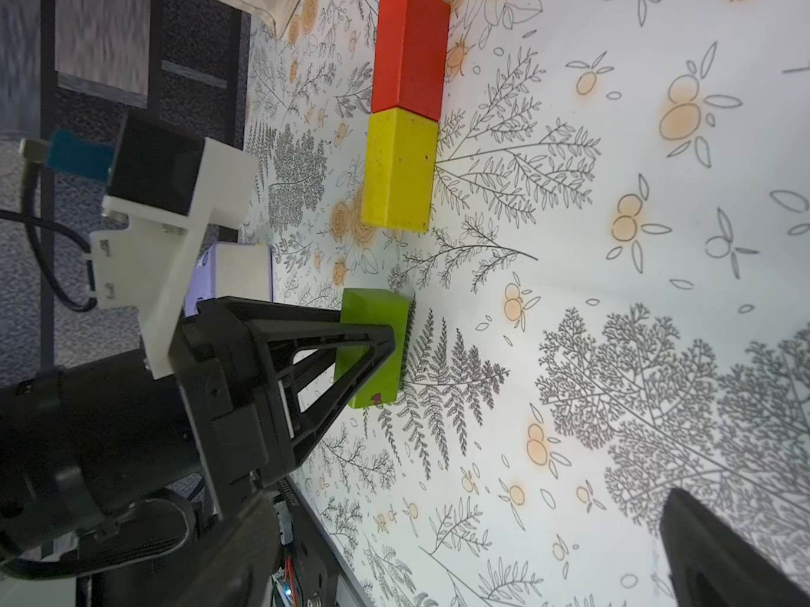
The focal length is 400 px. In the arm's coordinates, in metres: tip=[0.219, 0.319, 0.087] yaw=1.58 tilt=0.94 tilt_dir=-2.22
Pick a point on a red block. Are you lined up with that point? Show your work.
Red block: pixel (412, 12)
Spot straight below the gripper: (621, 440)
Gap right in the image ≈ -0.095 m
Gap up in the image ≈ 0.190 m
Image right, in the arm's axes = (cos(yaw), sin(yaw)) = (cos(1.58), sin(1.58)) = (-0.009, 1.000)
Image up, in the arm's axes = (-sin(yaw), cos(yaw)) = (-1.000, -0.009)
Move = gap right * image right + gap up * image up = -0.095 * (-0.009, 1.000) + 0.190 * (-1.000, -0.009) = (-0.189, -0.097) m
Goal = tip + move = (0.219, 0.319) + (-0.189, -0.097) = (0.030, 0.222) m
Length of the move = sqrt((-0.189)^2 + (-0.097)^2) = 0.212 m
Lined up (within 0.02 m)? 0.212 >= 0.02, so no
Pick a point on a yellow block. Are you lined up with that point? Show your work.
Yellow block: pixel (400, 132)
Spot straight below the gripper: (621, 440)
Gap right in the image ≈ -0.107 m
Gap up in the image ≈ 0.134 m
Image right, in the arm's axes = (cos(yaw), sin(yaw)) = (cos(1.58), sin(1.58)) = (-0.009, 1.000)
Image up, in the arm's axes = (-sin(yaw), cos(yaw)) = (-1.000, -0.009)
Move = gap right * image right + gap up * image up = -0.107 * (-0.009, 1.000) + 0.134 * (-1.000, -0.009) = (-0.133, -0.108) m
Goal = tip + move = (0.219, 0.319) + (-0.133, -0.108) = (0.086, 0.211) m
Length of the move = sqrt((-0.133)^2 + (-0.108)^2) = 0.171 m
Lined up (within 0.02 m)? 0.171 >= 0.02, so no
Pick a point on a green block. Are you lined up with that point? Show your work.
Green block: pixel (365, 306)
Spot straight below the gripper: (621, 440)
Gap right in the image ≈ -0.131 m
Gap up in the image ≈ 0.046 m
Image right, in the arm's axes = (cos(yaw), sin(yaw)) = (cos(1.58), sin(1.58)) = (-0.009, 1.000)
Image up, in the arm's axes = (-sin(yaw), cos(yaw)) = (-1.000, -0.009)
Move = gap right * image right + gap up * image up = -0.131 * (-0.009, 1.000) + 0.046 * (-1.000, -0.009) = (-0.045, -0.131) m
Goal = tip + move = (0.219, 0.319) + (-0.045, -0.131) = (0.174, 0.188) m
Length of the move = sqrt((-0.045)^2 + (-0.131)^2) = 0.139 m
Lined up (within 0.02 m)? 0.139 >= 0.02, so no
